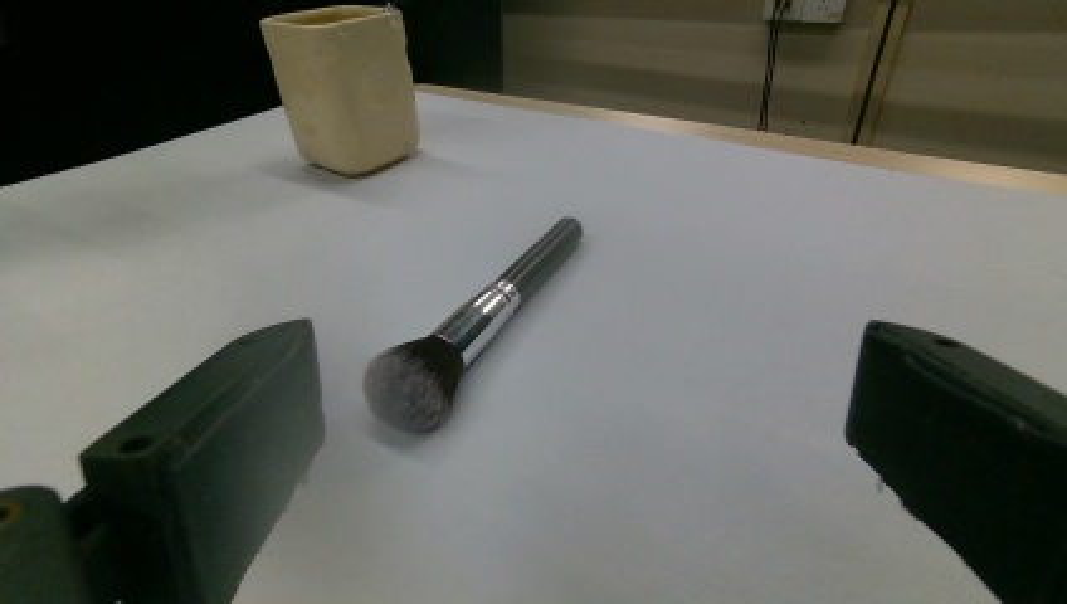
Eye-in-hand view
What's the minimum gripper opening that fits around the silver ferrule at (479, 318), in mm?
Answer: 18 mm
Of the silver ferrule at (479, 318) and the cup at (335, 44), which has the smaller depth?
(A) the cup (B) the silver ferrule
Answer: (B)
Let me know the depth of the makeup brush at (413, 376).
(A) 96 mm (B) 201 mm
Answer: (B)
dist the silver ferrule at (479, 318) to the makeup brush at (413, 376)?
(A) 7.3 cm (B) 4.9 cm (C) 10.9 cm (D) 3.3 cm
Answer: (B)
